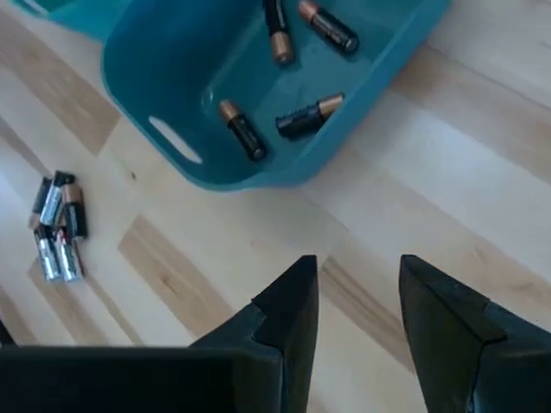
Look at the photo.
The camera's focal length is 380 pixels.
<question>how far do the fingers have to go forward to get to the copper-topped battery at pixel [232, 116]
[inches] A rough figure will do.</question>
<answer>7</answer>
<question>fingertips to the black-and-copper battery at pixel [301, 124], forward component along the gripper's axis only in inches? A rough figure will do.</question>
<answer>6</answer>
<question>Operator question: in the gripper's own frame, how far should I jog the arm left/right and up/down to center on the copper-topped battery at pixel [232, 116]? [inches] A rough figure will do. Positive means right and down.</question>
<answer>(-3, -1)</answer>
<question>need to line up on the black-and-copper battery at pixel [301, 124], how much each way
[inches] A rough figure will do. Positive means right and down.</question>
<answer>(-1, -1)</answer>
